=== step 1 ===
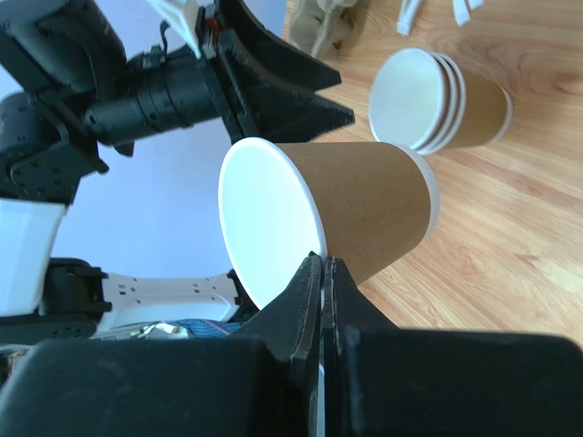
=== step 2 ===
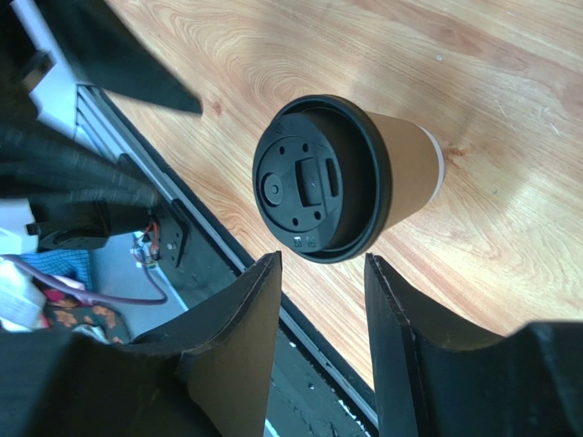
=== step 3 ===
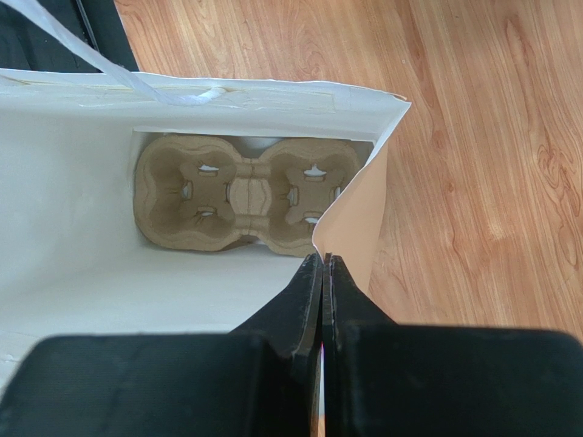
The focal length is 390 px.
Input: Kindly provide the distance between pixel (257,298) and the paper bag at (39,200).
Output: 17.8 cm
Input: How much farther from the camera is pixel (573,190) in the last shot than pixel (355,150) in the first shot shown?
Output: 19.7 cm
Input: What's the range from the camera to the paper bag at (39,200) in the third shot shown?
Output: 30.3 cm
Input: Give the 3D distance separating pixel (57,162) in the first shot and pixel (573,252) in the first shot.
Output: 42.7 cm
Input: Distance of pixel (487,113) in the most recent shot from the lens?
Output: 37.1 cm
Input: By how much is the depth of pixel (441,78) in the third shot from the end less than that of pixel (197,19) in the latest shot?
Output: 8.7 cm
